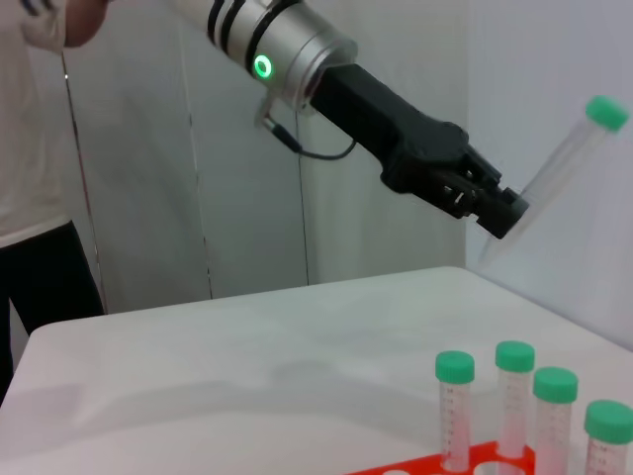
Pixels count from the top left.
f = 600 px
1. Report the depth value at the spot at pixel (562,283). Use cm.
72.6 centimetres
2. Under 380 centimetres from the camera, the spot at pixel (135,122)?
Yes
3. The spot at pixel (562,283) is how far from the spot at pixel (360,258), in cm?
81.5 centimetres
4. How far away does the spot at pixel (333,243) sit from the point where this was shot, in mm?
1705 millimetres
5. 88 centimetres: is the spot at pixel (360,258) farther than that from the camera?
Yes
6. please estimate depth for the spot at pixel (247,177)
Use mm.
1955 millimetres
